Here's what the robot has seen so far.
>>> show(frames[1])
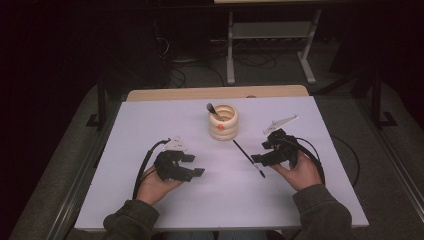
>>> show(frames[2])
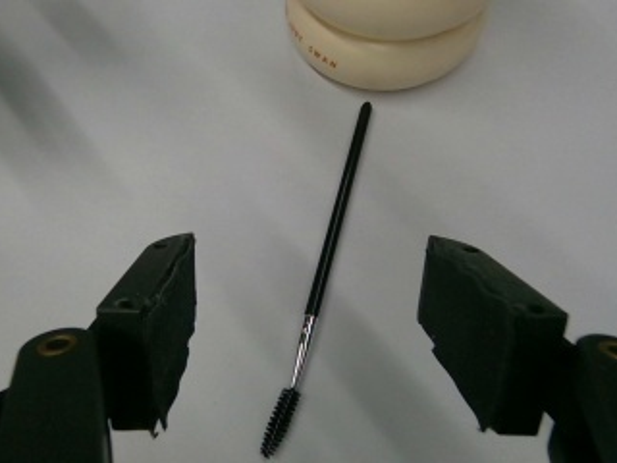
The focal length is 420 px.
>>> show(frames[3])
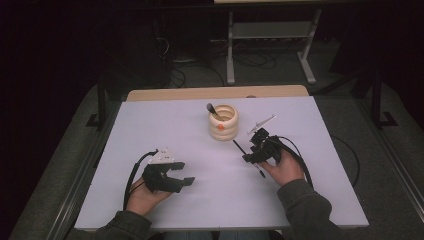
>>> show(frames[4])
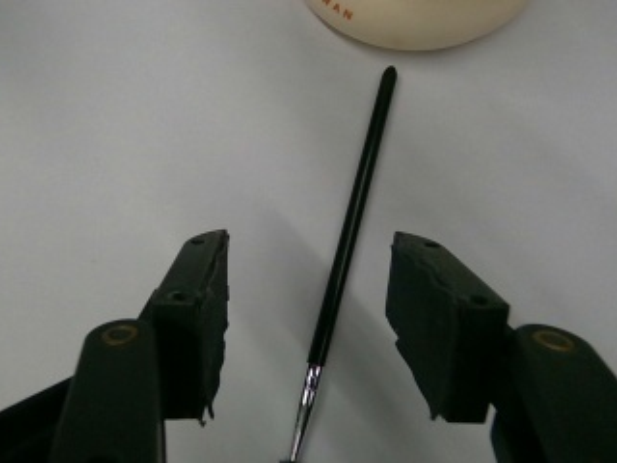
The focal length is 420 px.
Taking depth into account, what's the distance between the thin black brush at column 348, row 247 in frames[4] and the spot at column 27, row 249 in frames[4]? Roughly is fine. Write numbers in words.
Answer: Twelve centimetres
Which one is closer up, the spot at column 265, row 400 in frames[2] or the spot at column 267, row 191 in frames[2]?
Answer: The spot at column 265, row 400 in frames[2]
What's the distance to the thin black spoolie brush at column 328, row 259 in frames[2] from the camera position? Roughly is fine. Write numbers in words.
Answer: Eighteen centimetres
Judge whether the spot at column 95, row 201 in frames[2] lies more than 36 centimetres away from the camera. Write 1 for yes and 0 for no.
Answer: 0
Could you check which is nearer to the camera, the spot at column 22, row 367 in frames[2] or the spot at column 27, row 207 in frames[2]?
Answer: The spot at column 22, row 367 in frames[2]
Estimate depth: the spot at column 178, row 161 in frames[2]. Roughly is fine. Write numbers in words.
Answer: Twenty-one centimetres
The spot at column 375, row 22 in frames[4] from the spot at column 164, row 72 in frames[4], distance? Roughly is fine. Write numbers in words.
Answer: Eight centimetres
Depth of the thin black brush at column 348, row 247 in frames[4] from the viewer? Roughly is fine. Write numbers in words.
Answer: Fourteen centimetres
